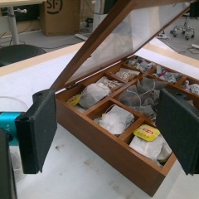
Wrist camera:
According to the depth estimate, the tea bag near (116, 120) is 10.1in from the camera.
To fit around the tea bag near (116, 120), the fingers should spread 1.4in.
